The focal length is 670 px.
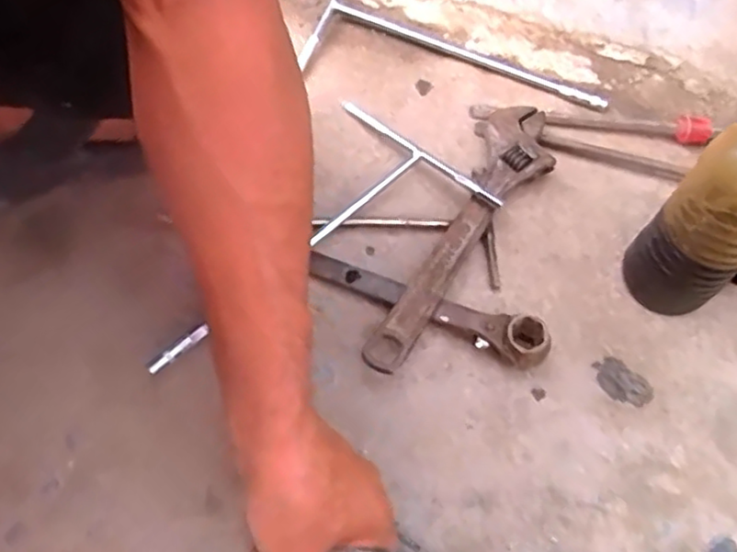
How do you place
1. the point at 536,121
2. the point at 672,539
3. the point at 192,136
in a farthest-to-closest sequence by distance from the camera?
the point at 536,121
the point at 672,539
the point at 192,136

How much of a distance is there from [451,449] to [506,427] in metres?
0.047

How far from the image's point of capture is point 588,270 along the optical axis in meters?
0.568

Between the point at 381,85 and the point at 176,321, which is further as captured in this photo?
the point at 381,85

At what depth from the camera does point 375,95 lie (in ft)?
2.196

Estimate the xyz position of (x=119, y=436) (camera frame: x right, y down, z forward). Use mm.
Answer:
(-182, 118, 505)

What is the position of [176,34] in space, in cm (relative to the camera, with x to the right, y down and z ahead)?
(-8.8, -11.1, 30.8)

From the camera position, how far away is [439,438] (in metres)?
0.509

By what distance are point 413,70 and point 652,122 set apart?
0.240m

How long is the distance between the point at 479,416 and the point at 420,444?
5.1 centimetres

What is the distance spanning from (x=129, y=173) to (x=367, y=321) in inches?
9.17

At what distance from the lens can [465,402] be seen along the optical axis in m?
0.521

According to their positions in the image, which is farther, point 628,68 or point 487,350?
point 628,68

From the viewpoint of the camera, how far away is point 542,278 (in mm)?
565

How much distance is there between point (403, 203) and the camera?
0.587 meters

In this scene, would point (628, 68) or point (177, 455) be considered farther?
point (628, 68)

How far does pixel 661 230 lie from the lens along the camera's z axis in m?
0.494

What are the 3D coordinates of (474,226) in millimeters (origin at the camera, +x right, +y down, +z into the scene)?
(90, -42, 555)

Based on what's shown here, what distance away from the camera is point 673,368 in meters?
0.528

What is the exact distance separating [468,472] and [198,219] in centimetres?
28.3

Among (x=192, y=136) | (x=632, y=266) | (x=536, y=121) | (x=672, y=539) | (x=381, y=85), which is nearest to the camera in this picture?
(x=192, y=136)

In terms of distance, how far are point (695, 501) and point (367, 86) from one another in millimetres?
471

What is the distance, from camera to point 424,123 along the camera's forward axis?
642mm
